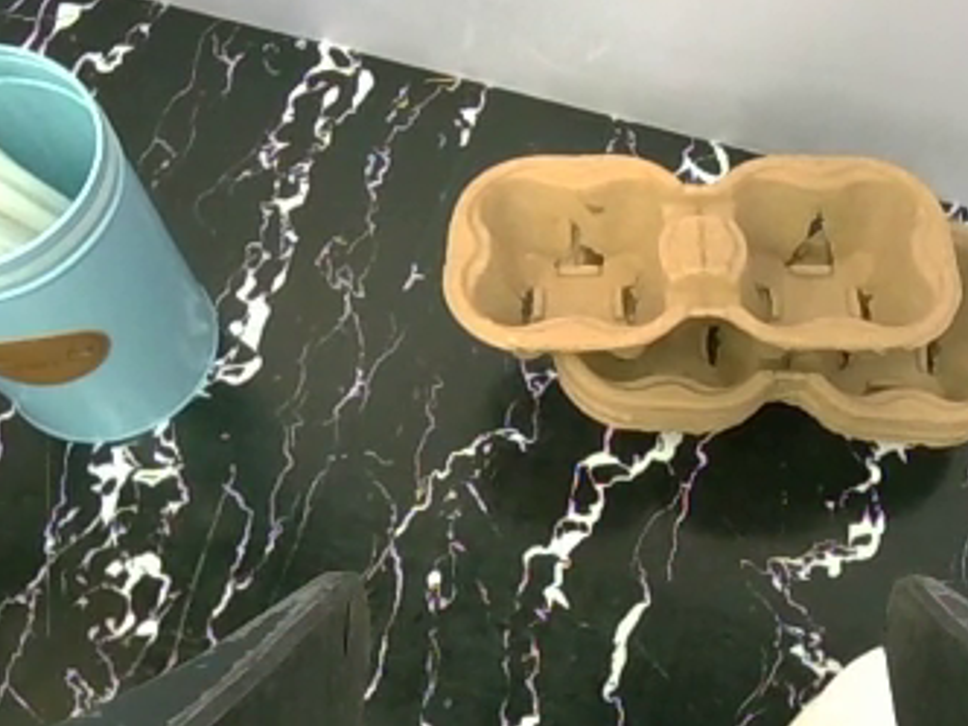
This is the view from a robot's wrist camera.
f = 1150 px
Prompt: After exchanging the two side halves of this picture, would the right half contain the light-blue cup?
Response: yes

Prompt: If the photo is flipped horizontally, on which side of the brown pulp cup carrier near (578, 252) would the light-blue cup appear: right or left?
Response: right

Prompt: Would a small move of the gripper to the camera's right take it farther from the brown moulded-pulp two-cup carrier near (817, 287)?
Response: no

Prompt: Tapping the brown moulded-pulp two-cup carrier near (817, 287) on its left edge sends it which way, away from the centre or toward the centre of the image?
Response: away from the centre

